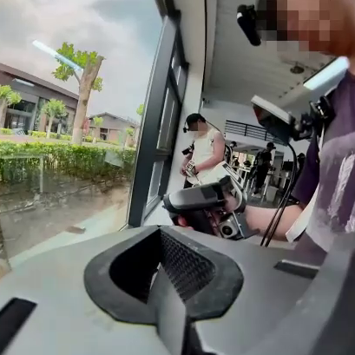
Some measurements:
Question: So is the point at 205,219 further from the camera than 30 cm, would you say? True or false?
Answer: False.

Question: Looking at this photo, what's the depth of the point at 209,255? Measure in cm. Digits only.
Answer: 7.3

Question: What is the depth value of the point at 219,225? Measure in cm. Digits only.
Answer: 21.9

